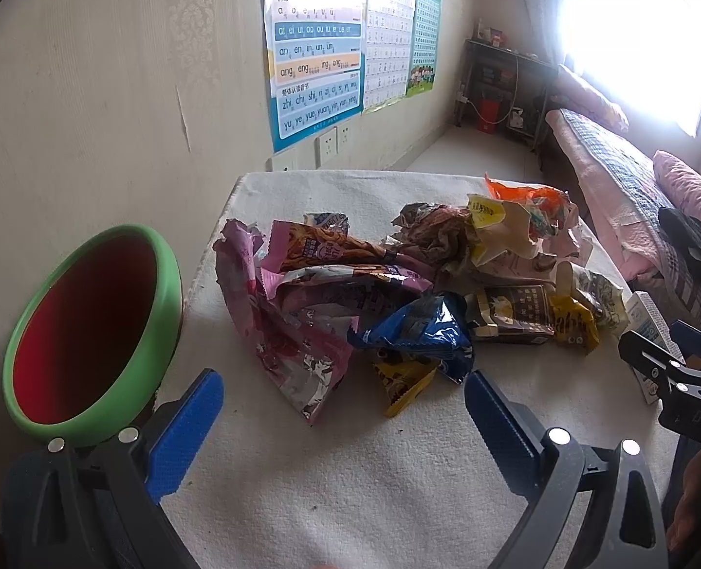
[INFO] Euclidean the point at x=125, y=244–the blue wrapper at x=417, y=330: 12 inches
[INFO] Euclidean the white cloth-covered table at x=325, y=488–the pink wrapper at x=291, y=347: 4 inches
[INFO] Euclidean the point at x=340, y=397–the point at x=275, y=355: 2 inches
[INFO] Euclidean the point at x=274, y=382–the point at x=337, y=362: 2 inches
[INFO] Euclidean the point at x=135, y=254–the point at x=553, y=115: 80 inches
